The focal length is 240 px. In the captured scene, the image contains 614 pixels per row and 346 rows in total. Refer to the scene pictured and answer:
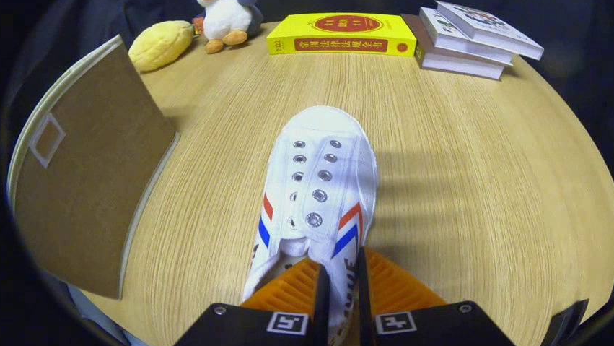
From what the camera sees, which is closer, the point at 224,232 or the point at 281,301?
the point at 281,301

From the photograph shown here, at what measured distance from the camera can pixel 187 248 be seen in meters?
0.188

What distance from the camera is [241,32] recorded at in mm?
396

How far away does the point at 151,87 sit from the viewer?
39.0cm

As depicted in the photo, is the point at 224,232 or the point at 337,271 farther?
the point at 224,232

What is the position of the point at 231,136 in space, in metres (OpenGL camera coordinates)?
(-0.088, 0.046, -0.263)

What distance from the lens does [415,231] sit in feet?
0.568

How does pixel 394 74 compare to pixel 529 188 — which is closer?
pixel 529 188

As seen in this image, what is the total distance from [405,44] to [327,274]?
1.337 feet

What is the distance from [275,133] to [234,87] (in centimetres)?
14.7

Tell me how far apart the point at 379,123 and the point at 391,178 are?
3.23 inches

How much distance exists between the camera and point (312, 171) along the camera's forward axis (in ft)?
0.516

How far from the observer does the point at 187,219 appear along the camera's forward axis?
8.09 inches

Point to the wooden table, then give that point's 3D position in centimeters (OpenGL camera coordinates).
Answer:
[488, 177], at (18.3, -0.9, -19.0)

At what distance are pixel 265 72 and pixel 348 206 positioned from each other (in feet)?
0.993

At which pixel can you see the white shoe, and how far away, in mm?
[316,190], 150 mm

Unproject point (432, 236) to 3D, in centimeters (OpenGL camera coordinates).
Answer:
(10.0, -6.2, -16.8)

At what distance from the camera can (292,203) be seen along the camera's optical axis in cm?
14.7

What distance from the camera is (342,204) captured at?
14.6 centimetres

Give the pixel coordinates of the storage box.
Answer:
(84, 190)
